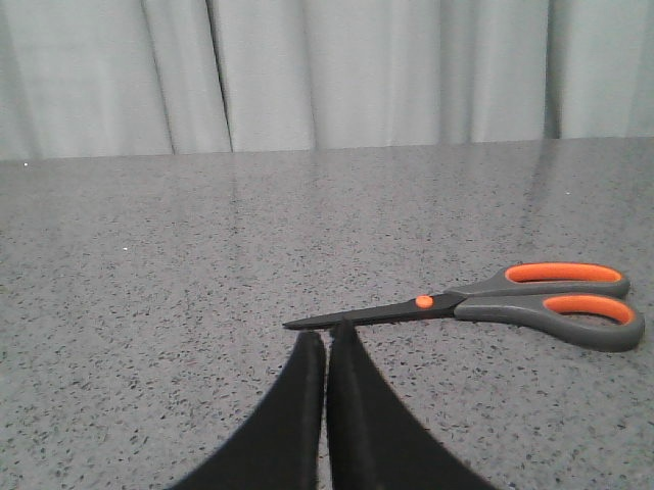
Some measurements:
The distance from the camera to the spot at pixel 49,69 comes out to 23 inches.
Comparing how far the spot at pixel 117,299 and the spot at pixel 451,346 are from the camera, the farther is the spot at pixel 117,299.
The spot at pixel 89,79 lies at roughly 23 inches from the camera.
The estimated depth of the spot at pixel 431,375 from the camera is 10 inches.
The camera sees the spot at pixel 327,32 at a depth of 24 inches.
